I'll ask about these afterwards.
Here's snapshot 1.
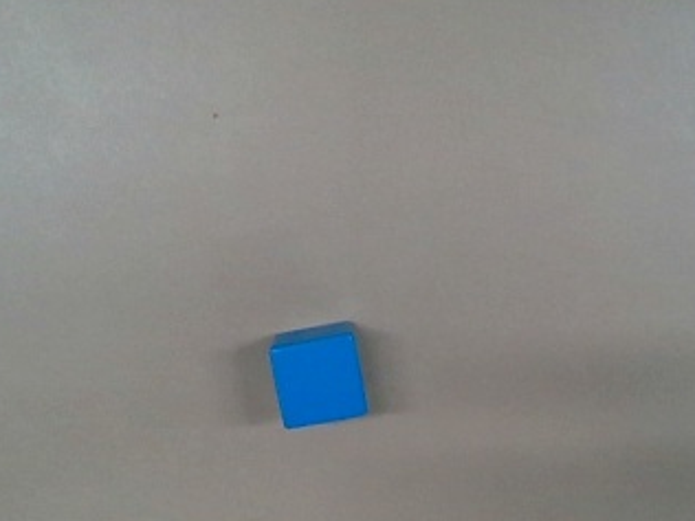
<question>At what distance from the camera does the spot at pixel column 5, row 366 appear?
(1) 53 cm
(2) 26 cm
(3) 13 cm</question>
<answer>(1) 53 cm</answer>
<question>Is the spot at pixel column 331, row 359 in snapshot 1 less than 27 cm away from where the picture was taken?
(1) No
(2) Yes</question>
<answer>(1) No</answer>
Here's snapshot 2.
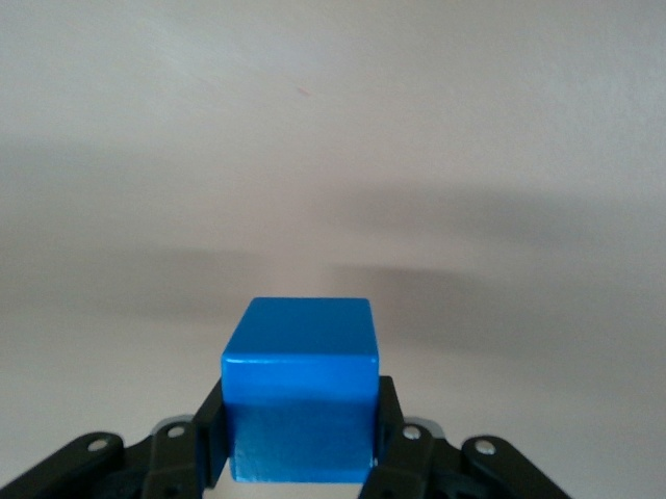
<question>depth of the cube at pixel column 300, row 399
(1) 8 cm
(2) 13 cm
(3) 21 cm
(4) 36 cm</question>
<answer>(2) 13 cm</answer>
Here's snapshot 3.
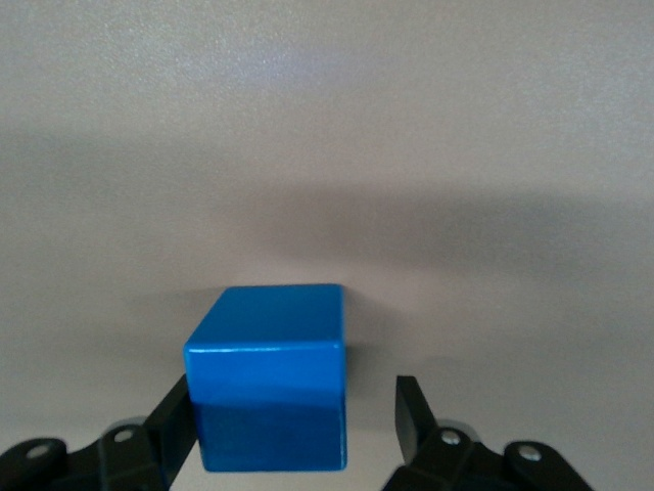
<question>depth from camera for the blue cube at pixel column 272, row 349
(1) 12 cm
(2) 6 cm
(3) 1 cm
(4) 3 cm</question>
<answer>(1) 12 cm</answer>
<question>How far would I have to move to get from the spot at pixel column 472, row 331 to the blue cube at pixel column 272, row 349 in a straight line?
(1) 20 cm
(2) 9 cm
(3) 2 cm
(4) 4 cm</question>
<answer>(2) 9 cm</answer>
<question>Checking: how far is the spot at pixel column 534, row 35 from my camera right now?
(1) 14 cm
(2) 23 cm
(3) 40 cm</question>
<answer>(1) 14 cm</answer>
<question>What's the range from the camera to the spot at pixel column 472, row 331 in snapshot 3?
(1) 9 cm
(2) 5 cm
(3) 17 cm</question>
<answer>(3) 17 cm</answer>
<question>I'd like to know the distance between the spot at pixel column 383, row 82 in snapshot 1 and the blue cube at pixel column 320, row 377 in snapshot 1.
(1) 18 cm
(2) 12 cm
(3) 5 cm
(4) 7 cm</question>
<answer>(1) 18 cm</answer>
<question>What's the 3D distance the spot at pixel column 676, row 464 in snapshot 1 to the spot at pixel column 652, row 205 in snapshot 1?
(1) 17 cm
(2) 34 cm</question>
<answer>(1) 17 cm</answer>
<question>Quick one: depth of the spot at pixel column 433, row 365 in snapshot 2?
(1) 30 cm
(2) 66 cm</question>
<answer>(1) 30 cm</answer>
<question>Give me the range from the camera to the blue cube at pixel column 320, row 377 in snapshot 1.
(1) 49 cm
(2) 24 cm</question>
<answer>(1) 49 cm</answer>
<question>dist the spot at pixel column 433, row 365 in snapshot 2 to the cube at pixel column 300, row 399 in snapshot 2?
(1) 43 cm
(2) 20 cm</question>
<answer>(2) 20 cm</answer>
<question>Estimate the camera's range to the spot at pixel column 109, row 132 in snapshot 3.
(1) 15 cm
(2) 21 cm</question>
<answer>(1) 15 cm</answer>
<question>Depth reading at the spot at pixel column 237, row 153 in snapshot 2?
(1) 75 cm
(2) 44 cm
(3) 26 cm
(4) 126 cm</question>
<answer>(3) 26 cm</answer>
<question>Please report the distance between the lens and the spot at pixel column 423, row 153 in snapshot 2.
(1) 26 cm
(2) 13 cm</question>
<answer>(1) 26 cm</answer>
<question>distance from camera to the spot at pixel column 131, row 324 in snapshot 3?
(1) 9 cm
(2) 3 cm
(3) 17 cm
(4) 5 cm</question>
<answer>(3) 17 cm</answer>
